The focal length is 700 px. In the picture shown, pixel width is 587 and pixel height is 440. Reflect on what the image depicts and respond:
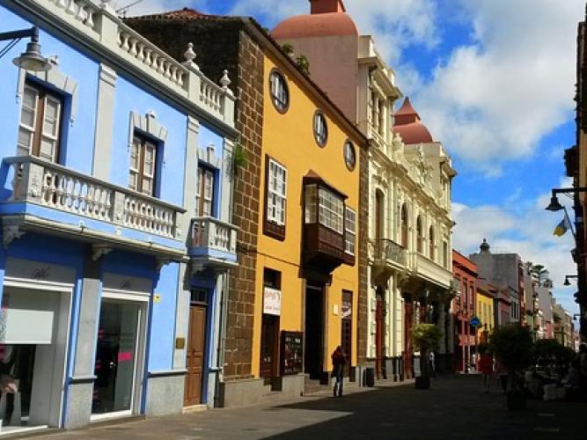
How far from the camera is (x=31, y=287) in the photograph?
12.1m

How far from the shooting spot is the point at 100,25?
1377 cm

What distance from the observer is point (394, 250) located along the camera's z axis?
31061mm

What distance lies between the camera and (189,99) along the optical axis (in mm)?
16444

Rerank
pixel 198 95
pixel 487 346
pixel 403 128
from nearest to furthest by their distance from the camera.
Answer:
pixel 198 95 → pixel 487 346 → pixel 403 128

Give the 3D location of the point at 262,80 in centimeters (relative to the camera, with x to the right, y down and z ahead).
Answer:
(-87, -398, 2009)

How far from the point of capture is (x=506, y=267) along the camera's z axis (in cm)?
7773

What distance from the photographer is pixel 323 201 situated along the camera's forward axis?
76.7 ft

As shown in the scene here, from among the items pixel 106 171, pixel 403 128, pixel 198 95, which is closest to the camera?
pixel 106 171

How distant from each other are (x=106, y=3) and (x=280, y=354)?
11.0m

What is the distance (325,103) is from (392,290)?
1104 cm

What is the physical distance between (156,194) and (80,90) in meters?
3.00

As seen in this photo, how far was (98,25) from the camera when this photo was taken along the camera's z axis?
543 inches

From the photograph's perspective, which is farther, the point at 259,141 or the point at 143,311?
the point at 259,141

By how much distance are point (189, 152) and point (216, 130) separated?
1512 mm

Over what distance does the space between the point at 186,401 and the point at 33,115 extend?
7.46 meters

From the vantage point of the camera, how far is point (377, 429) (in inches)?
541

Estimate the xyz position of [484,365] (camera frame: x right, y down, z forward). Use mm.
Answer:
(7571, 5784, 27307)

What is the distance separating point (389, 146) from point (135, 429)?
2218cm

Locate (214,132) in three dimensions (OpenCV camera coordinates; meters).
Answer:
(-1.98, -2.20, 17.79)

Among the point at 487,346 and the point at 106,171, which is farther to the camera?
the point at 487,346

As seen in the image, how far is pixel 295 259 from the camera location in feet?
72.4

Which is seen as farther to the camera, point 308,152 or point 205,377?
point 308,152
